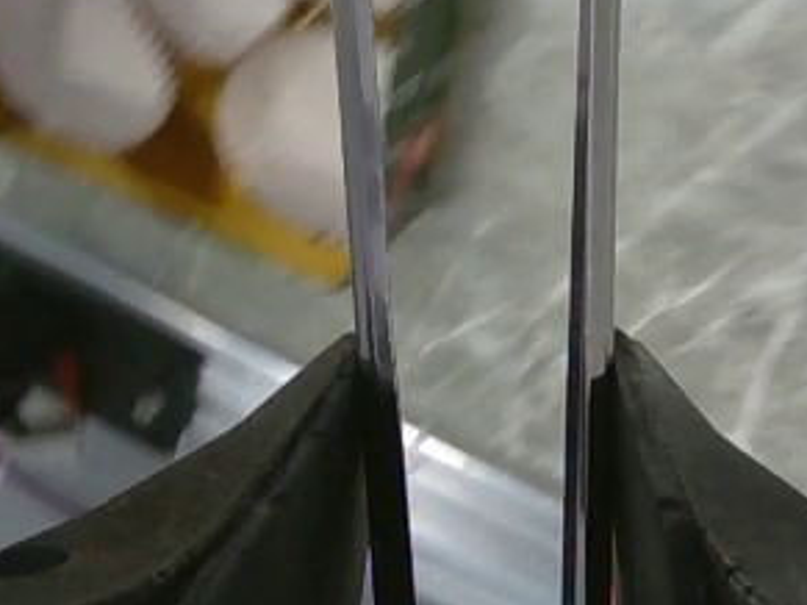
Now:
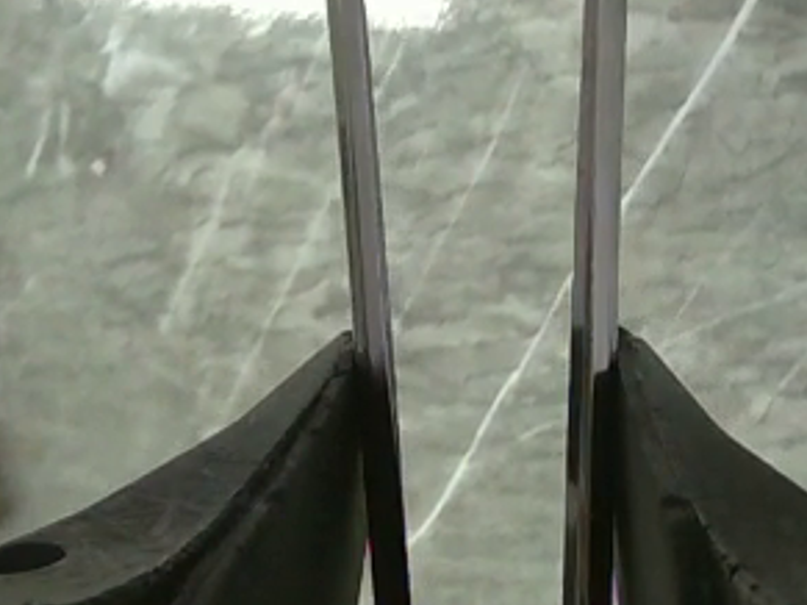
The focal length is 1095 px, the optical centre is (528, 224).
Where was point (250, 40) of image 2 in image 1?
out of view
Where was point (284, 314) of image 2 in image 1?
out of view
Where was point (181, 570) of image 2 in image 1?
on the gripper
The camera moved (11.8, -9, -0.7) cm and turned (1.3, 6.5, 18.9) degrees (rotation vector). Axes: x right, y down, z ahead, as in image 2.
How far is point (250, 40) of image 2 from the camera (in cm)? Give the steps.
Same point in image 1: out of view, so can't triangulate
Depth: about 29.4 cm
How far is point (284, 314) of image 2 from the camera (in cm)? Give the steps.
Same point in image 1: out of view, so can't triangulate
Depth: about 34.0 cm
